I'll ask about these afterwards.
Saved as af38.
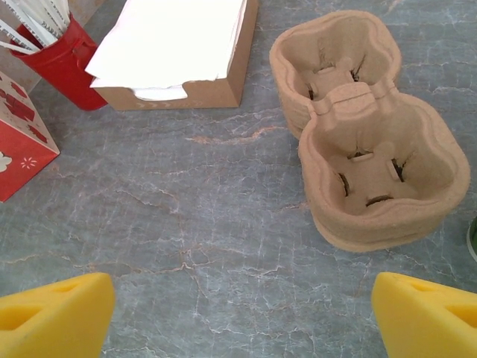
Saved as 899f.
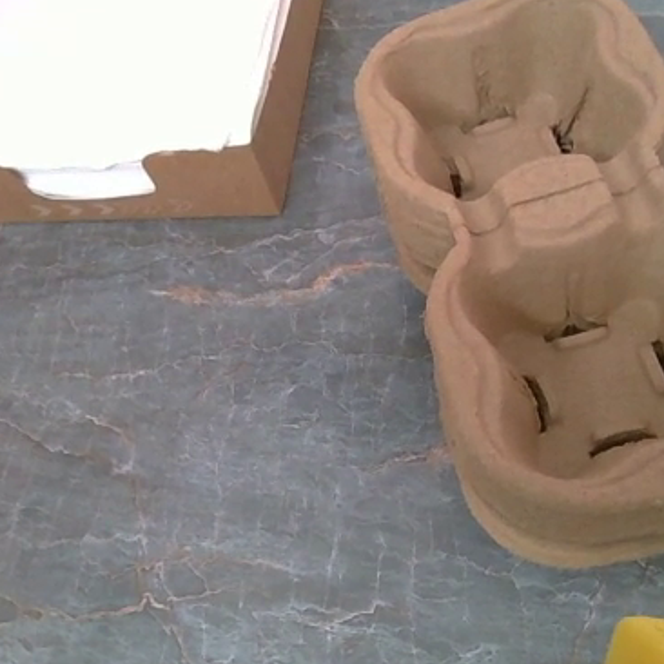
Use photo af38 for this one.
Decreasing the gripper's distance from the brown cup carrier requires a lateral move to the right.
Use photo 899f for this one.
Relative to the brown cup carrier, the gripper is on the left.
